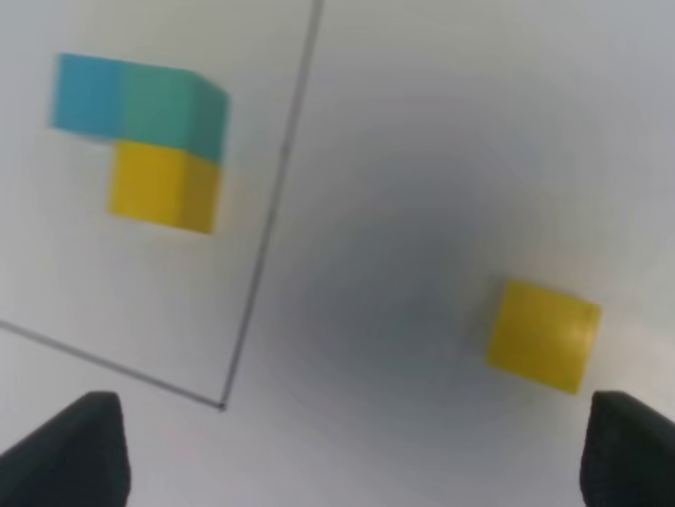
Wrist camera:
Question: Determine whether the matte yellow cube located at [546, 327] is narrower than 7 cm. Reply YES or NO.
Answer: YES

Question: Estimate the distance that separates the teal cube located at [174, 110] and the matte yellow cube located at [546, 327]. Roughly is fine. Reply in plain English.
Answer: Around 20 cm, point to point.

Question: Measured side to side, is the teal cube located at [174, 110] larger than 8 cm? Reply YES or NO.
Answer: NO

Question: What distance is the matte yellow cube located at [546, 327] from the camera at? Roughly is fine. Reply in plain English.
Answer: I'd say 27 cm.

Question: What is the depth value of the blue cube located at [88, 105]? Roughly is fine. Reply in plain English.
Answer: The camera is 31 cm from the blue cube located at [88, 105].

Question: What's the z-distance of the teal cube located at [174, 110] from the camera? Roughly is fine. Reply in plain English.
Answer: Somewhere near 31 cm.

